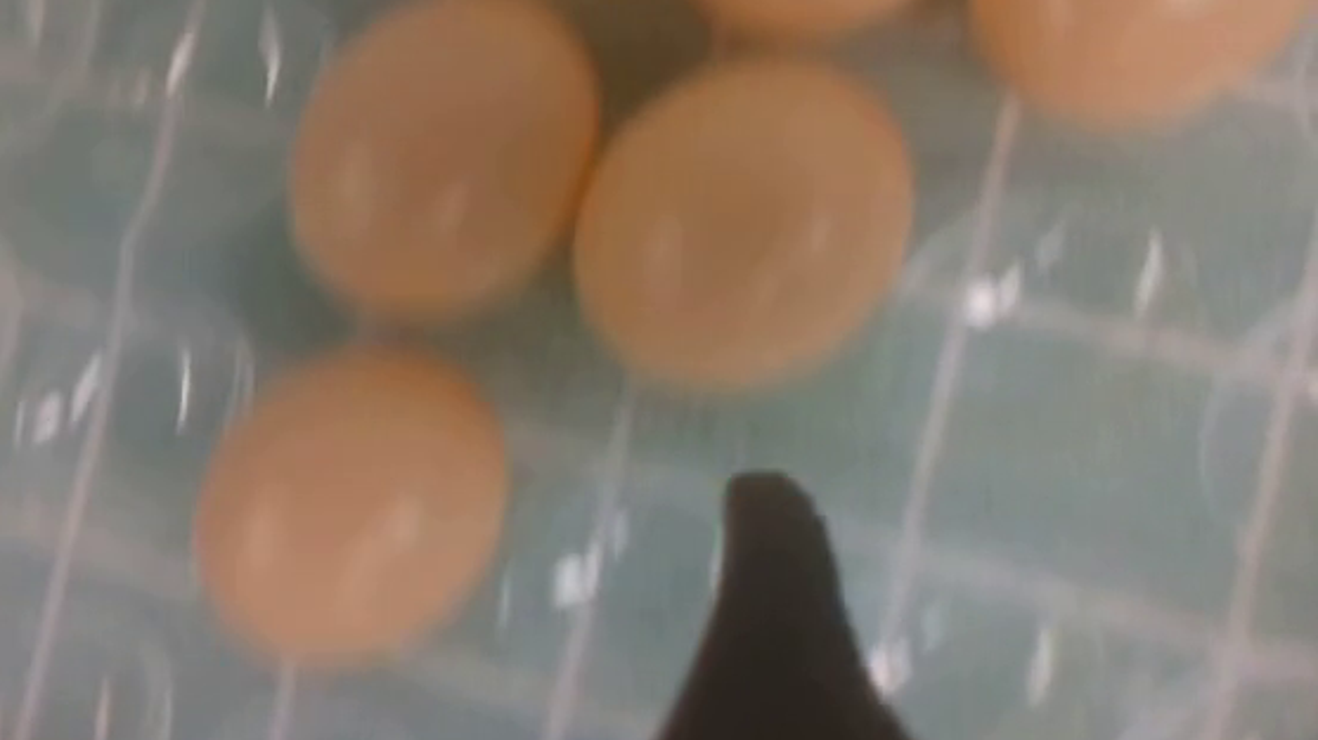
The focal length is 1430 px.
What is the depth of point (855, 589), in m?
0.226
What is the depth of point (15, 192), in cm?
27.3
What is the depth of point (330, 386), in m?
0.221
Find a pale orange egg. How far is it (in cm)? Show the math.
Pixel: (353, 502)
Opposite edges: (352, 351), (352, 663)
Size in pixels = 663 - 351 = 312 px
Physical size ≈ 4.8 cm
Depth = focal length × physical size / size in pixels = 1430 × 4.8 / 312 = 22.0 cm
